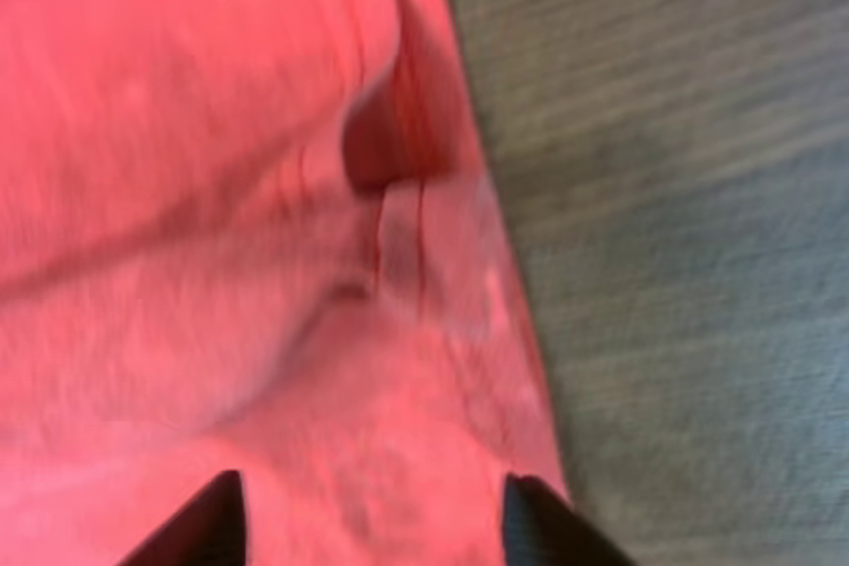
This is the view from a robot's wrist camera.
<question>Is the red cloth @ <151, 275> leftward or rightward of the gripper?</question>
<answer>With the gripper as reference, the red cloth @ <151, 275> sits to the left.</answer>
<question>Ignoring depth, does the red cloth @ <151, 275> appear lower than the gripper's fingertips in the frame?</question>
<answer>No.</answer>
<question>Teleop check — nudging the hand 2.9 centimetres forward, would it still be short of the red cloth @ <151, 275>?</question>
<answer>Yes</answer>
